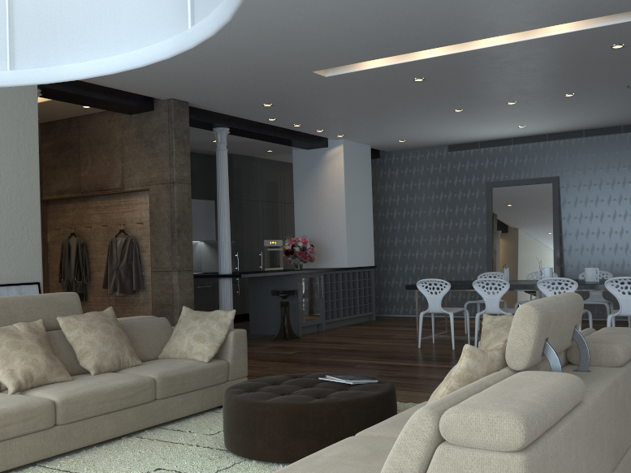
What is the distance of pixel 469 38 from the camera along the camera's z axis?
6.25 meters

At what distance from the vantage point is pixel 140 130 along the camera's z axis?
336 inches

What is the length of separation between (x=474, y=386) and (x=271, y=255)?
36.9ft

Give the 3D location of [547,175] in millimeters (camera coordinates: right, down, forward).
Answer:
(3753, -984, 11570)

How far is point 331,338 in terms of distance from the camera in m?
9.86

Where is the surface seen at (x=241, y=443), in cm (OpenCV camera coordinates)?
(-41, 116, 403)

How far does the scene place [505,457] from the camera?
1.99 meters

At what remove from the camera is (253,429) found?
156 inches

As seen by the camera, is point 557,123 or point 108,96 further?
point 557,123

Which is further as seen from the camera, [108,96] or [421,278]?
[421,278]

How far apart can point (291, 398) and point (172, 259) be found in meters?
4.55

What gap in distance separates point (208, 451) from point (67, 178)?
5924 mm

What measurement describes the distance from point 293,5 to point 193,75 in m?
2.24

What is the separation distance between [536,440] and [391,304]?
1101 cm

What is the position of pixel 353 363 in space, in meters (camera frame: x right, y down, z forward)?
(0.40, 1.34, 7.54)

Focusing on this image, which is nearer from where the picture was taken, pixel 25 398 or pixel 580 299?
pixel 580 299

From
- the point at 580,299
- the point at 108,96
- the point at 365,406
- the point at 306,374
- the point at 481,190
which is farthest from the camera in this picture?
the point at 481,190

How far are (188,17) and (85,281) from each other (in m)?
8.84

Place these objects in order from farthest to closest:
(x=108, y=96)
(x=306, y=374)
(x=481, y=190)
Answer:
(x=481, y=190) → (x=108, y=96) → (x=306, y=374)

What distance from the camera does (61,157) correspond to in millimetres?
9286

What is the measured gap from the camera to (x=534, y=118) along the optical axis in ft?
33.5

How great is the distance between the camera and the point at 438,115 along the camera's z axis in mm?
9762

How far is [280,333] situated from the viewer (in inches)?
389
